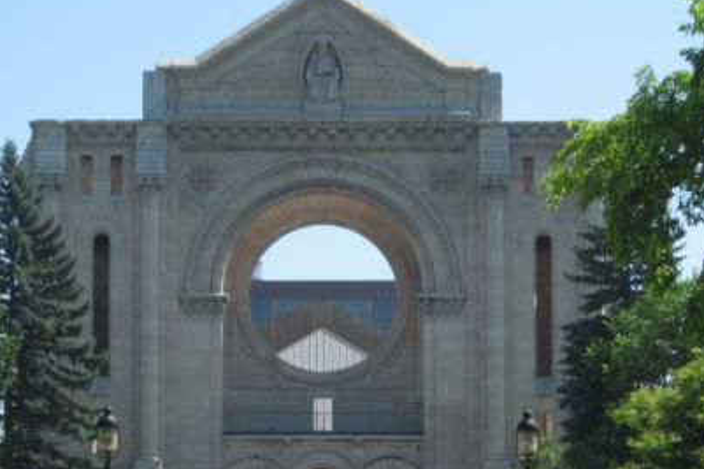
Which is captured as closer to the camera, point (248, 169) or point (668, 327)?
point (668, 327)

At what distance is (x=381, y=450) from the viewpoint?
70.3 m

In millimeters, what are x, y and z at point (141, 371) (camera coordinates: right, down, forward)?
(-8999, 5852, 69046)

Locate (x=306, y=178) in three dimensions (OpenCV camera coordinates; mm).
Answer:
(-1985, -2442, 70630)

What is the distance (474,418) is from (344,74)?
1624 cm

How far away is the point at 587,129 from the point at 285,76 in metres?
49.0

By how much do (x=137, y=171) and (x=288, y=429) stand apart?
13363 millimetres

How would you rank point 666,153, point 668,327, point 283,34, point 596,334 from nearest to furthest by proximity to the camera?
point 666,153 → point 668,327 → point 596,334 → point 283,34

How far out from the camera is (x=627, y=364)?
52003mm

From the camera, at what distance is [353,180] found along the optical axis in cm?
7064

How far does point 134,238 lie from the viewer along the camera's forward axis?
69753 millimetres

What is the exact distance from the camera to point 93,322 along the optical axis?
230 ft

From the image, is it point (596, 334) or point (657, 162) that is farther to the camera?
point (596, 334)

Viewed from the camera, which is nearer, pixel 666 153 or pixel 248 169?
pixel 666 153

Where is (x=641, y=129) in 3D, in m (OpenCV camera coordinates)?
(3.79, -1.38, 21.14)

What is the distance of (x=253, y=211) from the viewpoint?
70.6 metres

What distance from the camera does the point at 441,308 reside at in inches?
2755

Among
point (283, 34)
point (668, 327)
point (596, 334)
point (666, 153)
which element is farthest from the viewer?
point (283, 34)

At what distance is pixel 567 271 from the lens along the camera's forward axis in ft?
226

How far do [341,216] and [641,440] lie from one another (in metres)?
33.6

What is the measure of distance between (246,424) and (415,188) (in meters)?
13.1

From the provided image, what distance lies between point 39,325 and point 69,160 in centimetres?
1360

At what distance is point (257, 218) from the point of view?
71542 mm
